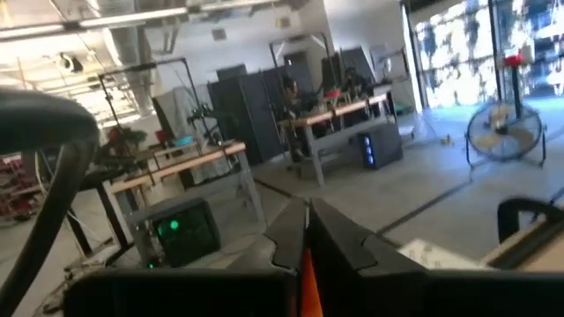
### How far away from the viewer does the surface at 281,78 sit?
around 416.2 centimetres

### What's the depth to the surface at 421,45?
around 432.0 centimetres

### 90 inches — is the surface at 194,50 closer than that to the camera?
no

